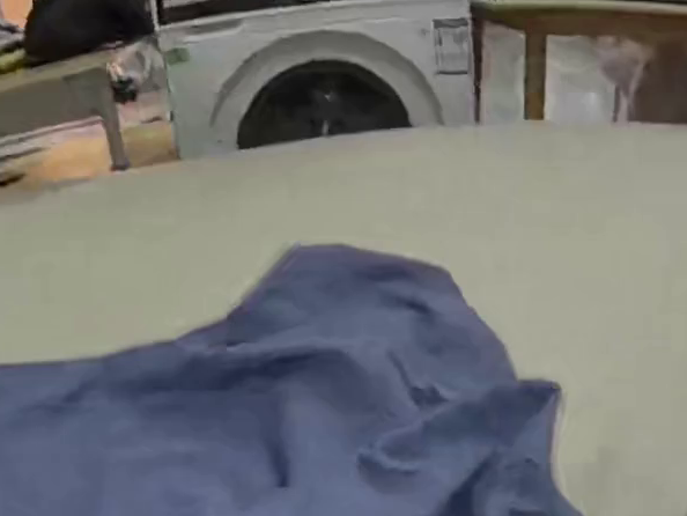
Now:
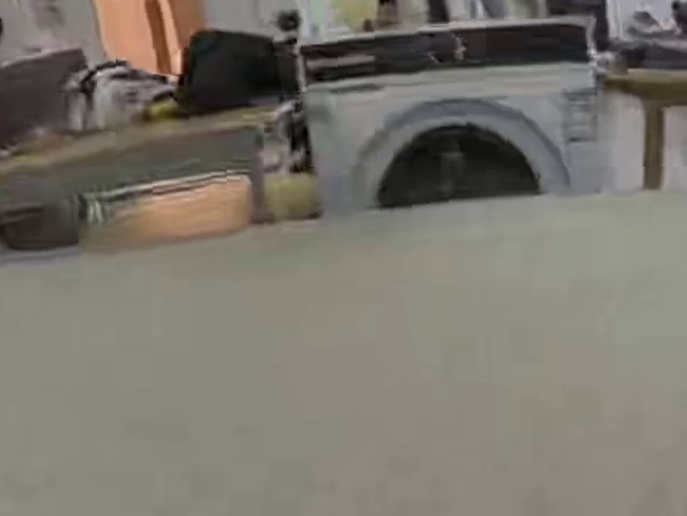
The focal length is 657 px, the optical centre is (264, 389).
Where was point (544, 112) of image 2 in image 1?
[414, 44]
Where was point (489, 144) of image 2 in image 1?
[362, 81]
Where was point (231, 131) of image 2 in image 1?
[79, 76]
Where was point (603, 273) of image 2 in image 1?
[442, 208]
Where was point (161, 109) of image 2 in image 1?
[9, 59]
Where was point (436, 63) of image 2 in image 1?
out of view
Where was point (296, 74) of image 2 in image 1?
[150, 14]
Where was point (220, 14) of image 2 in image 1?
out of view
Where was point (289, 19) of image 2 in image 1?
out of view
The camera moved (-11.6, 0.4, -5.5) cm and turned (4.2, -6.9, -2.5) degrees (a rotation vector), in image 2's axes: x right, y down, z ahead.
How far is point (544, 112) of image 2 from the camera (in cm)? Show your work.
Match in image 1: (414, 44)
Lens distortion: too large to triangulate
Depth ~ 114.4 cm
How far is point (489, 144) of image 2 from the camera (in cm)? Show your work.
Match in image 1: (362, 81)
Lens distortion: too large to triangulate
Depth ~ 122.9 cm
